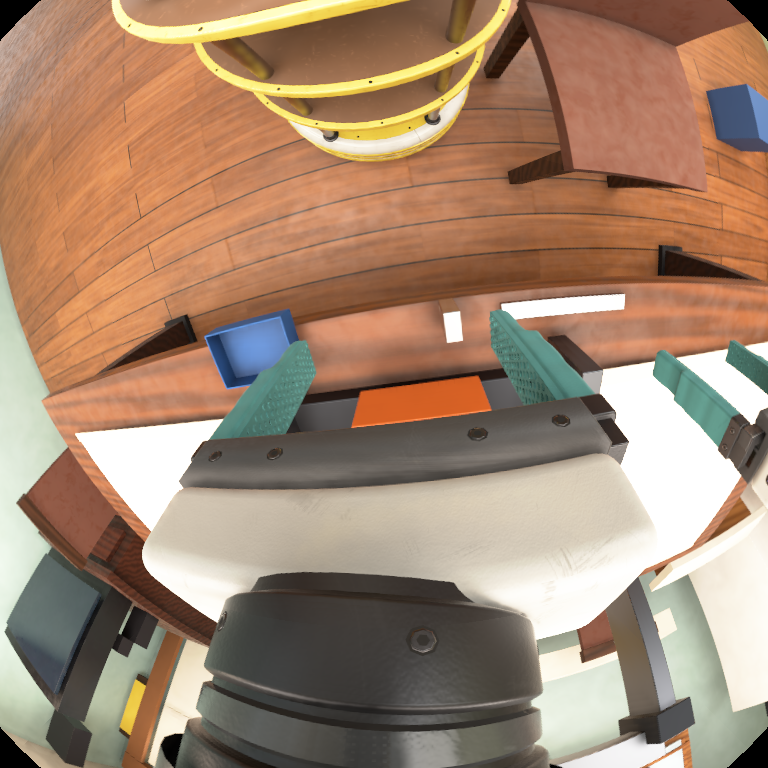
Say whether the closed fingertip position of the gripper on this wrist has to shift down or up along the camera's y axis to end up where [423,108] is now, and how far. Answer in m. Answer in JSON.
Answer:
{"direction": "up", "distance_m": 0.569}

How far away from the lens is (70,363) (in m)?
1.436

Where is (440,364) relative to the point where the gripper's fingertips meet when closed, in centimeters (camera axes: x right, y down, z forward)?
(7.0, -0.2, 24.2)

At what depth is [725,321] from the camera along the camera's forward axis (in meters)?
0.325

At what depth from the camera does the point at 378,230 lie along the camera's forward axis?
3.354 ft

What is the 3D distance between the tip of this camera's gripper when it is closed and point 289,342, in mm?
245

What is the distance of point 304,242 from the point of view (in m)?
1.057

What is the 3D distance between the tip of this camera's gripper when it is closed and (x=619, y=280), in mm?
404

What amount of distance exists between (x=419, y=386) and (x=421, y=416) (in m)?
0.066

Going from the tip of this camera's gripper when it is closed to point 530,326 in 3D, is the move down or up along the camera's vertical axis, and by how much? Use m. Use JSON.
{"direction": "up", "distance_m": 0.054}

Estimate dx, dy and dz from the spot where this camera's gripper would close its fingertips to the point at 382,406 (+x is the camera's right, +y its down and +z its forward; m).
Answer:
(-0.011, 0.052, 0.193)

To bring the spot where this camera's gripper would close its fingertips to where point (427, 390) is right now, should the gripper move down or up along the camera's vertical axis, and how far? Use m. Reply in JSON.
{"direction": "down", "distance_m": 0.033}

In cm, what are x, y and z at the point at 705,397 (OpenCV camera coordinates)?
(21.6, 0.9, 12.8)

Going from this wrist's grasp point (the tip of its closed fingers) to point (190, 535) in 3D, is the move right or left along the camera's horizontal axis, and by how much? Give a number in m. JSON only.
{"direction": "left", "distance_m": 0.051}

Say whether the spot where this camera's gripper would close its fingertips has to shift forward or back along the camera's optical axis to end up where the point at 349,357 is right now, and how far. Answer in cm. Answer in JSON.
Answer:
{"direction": "forward", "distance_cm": 24.6}

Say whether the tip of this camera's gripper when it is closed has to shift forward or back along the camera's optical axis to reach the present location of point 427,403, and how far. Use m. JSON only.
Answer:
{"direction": "forward", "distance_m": 0.179}

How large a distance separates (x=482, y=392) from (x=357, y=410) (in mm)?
154

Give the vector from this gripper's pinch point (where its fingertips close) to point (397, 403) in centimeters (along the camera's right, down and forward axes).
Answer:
(0.8, 4.8, 19.2)

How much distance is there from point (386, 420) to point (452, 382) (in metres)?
0.105

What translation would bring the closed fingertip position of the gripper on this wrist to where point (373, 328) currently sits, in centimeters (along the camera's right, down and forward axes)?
(-2.3, -4.9, 22.2)
